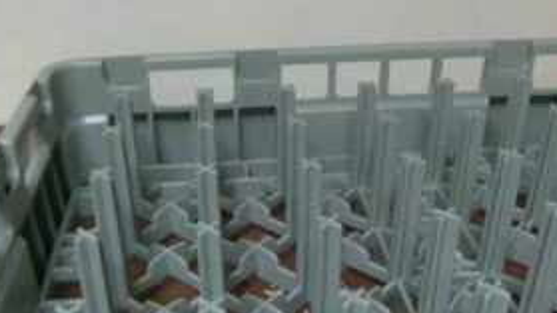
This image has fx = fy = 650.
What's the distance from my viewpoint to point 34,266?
35.3 cm.

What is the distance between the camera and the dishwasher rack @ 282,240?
39.7 cm.

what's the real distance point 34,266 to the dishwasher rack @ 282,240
14.5 cm.

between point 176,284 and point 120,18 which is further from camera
Point 120,18.

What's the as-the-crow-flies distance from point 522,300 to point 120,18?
39.6 cm.

